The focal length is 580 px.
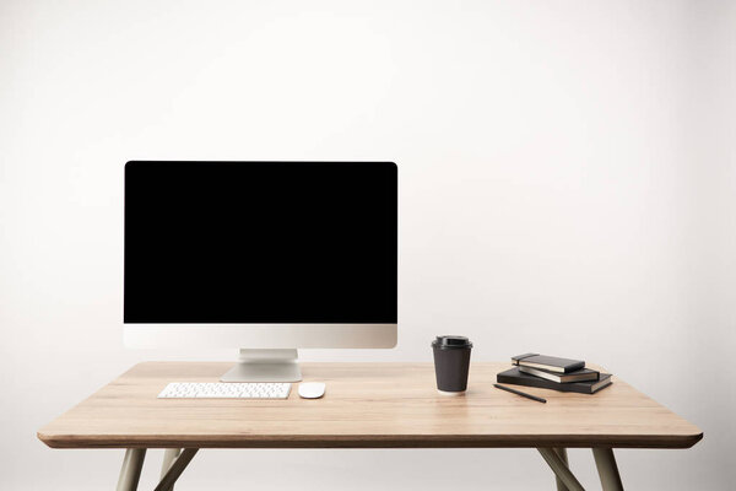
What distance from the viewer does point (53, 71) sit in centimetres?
220

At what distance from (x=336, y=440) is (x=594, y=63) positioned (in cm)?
181

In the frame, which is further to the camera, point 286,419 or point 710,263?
point 710,263

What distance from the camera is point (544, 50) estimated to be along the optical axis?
222 cm

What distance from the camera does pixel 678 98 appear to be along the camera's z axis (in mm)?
2229

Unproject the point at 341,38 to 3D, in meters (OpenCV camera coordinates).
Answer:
(-0.10, -0.79, 2.21)

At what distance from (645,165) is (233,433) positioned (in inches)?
73.3

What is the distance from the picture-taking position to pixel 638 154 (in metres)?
2.23

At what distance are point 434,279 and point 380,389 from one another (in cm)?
86

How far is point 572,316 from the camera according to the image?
223 centimetres

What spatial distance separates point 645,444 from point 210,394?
92cm

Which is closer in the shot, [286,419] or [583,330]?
[286,419]

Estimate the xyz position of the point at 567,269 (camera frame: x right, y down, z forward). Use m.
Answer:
(0.77, 0.09, 2.23)

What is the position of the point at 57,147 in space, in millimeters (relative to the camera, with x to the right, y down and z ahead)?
(-1178, -369, 2199)

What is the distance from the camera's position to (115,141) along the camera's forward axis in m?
2.21

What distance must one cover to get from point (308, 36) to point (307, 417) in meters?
1.54

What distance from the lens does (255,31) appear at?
87.0 inches

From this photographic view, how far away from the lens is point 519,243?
7.32ft

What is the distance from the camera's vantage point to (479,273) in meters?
2.23

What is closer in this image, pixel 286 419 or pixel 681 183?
pixel 286 419

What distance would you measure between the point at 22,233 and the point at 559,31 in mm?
2187
